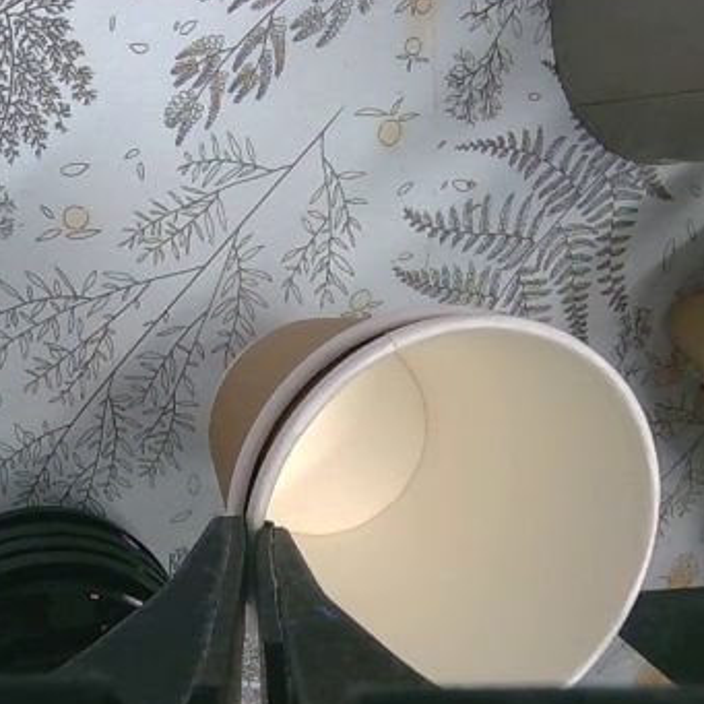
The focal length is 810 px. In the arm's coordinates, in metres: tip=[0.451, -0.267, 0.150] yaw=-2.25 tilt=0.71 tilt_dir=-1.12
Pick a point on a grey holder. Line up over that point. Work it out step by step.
Grey holder: pixel (698, 48)
Going straight down, the gripper lands at: (124, 408)
Offset right in the picture ~ 0.156 m
Offset up in the picture ~ 0.107 m
Picture right, in the arm's axes = (cos(yaw), sin(yaw)) = (cos(-2.25), sin(-2.25)) = (-0.628, -0.778)
Picture up, in the arm's axes = (-sin(yaw), cos(yaw)) = (0.778, -0.628)
Move = offset right * picture right + offset up * picture up = 0.156 * (-0.628, -0.778) + 0.107 * (0.778, -0.628) = (-0.015, -0.189) m
Target = tip + move = (0.451, -0.267) + (-0.015, -0.189) = (0.436, -0.456) m
Distance to move = sqrt((-0.015)**2 + (-0.189)**2) = 0.190 m
Already lined up (within 0.02 m)? 0.190 >= 0.02, so no
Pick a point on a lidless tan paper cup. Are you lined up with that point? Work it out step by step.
Lidless tan paper cup: pixel (455, 467)
Going straight down, the gripper lands at: (124, 408)
Offset right in the picture ~ 0.068 m
Offset up in the picture ~ -0.003 m
Picture right, in the arm's axes = (cos(yaw), sin(yaw)) = (cos(-2.25), sin(-2.25)) = (-0.628, -0.778)
Picture up, in the arm's axes = (-sin(yaw), cos(yaw)) = (0.778, -0.628)
Move = offset right * picture right + offset up * picture up = 0.068 * (-0.628, -0.778) + (-0.003) * (0.778, -0.628) = (-0.045, -0.051) m
Target = tip + move = (0.451, -0.267) + (-0.045, -0.051) = (0.406, -0.318) m
Distance to move = sqrt((-0.045)**2 + (-0.051)**2) = 0.068 m
Lined up (within 0.02 m)? 0.068 >= 0.02, so no
